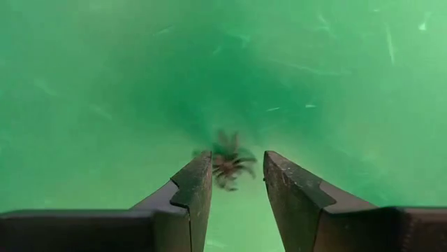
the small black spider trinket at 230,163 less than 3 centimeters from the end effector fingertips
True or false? true
